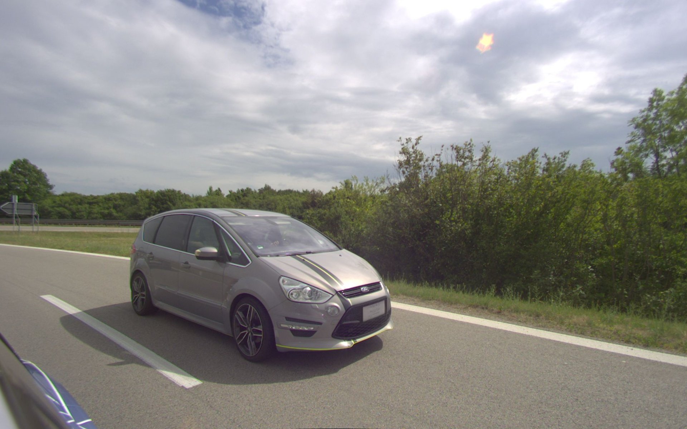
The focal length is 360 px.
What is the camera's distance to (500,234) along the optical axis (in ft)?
33.9

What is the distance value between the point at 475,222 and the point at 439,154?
2431mm

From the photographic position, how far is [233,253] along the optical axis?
453 centimetres

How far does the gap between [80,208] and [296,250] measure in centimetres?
7717

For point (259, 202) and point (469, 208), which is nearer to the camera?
point (469, 208)

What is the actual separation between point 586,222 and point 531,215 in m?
1.59

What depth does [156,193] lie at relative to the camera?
68783mm

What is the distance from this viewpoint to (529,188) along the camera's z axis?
10413mm

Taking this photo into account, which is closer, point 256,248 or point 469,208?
point 256,248

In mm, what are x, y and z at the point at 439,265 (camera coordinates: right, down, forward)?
(3255, 1632, 11471)

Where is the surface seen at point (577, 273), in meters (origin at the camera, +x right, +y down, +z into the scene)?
(6.45, 1.58, 9.64)

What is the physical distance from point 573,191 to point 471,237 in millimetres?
3520

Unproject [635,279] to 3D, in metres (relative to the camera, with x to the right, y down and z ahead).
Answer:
(7.81, 1.69, 9.39)

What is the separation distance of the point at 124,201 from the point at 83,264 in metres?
67.2

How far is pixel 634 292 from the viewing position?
30.9 feet

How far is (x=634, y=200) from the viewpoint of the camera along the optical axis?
10364mm

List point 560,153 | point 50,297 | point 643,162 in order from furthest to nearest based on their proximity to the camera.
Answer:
point 643,162 → point 560,153 → point 50,297

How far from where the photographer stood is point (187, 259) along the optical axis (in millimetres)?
4598

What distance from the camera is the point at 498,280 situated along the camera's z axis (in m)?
10.6

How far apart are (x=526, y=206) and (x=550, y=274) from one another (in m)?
1.84

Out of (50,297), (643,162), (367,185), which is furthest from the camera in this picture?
(367,185)

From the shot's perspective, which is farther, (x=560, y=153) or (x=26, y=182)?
(x=26, y=182)

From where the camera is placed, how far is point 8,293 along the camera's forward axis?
733 centimetres
